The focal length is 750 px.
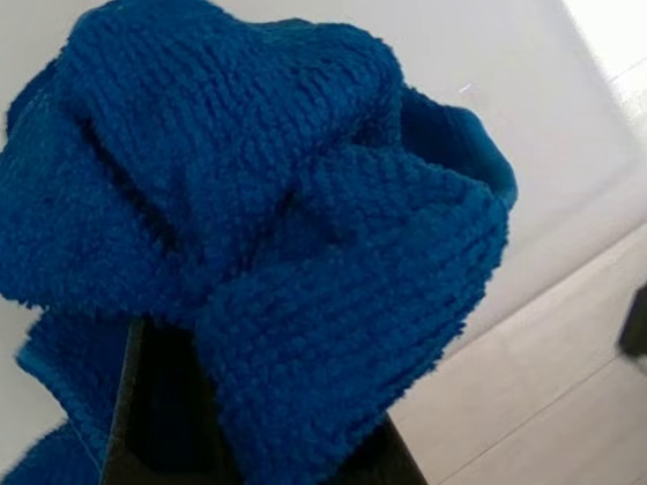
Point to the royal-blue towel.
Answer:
(233, 230)

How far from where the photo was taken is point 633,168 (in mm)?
364

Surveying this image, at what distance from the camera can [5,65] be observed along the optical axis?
0.926 ft

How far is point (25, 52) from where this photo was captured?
0.935 ft

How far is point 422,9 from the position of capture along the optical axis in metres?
0.339

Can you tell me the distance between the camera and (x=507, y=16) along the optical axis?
0.351 meters
